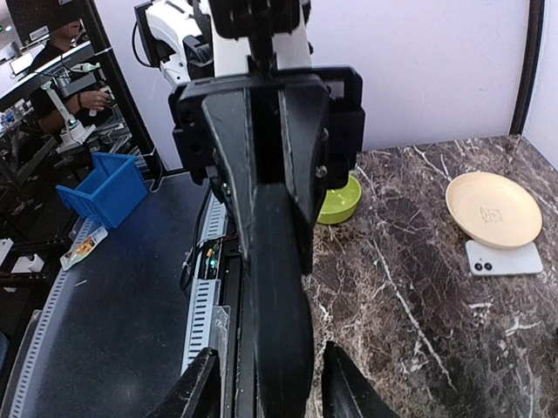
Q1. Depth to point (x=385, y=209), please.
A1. 52.6 centimeters

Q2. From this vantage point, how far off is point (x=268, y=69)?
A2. 13.7 centimeters

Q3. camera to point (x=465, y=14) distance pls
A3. 47.0 centimeters

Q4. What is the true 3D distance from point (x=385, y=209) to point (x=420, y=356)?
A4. 27.8 centimeters

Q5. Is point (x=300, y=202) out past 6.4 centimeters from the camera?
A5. yes

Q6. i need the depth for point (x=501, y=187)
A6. 48.3 centimeters

